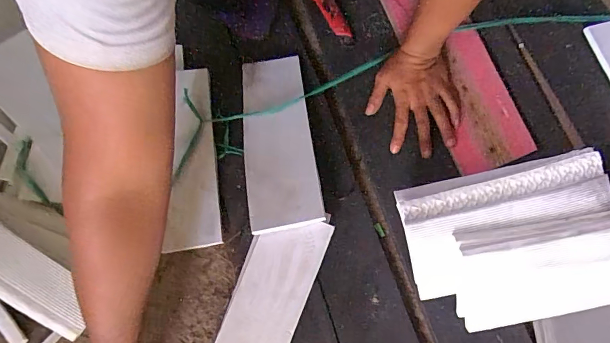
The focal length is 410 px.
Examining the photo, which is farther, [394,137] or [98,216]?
[394,137]

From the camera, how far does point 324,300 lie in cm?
59.8

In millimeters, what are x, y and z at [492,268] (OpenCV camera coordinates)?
(249, 129, 519)

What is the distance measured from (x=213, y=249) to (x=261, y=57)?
32.4 cm

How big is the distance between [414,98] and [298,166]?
0.693ft

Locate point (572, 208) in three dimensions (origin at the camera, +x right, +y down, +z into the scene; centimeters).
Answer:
(36.0, 4.9, 51.6)

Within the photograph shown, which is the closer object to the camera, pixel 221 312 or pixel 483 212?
pixel 483 212

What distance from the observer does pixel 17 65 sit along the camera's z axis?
2.144ft

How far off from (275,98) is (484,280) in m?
0.417

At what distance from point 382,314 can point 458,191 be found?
0.713 ft

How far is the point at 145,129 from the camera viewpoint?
15.00 inches

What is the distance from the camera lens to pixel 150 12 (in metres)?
0.293

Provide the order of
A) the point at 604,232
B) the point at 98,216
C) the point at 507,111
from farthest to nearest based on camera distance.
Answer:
1. the point at 507,111
2. the point at 604,232
3. the point at 98,216

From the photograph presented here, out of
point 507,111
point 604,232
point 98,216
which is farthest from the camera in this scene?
point 507,111

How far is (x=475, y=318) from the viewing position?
531mm

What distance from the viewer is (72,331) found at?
57.3 centimetres

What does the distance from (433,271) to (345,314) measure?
0.149 metres

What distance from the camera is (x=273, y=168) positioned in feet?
2.081

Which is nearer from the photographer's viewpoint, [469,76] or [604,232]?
[604,232]

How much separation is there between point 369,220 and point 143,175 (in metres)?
0.356

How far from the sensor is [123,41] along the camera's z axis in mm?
298

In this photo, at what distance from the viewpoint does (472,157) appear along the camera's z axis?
2.060 ft

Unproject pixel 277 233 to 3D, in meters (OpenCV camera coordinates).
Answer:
(-0.039, 0.092, 0.602)
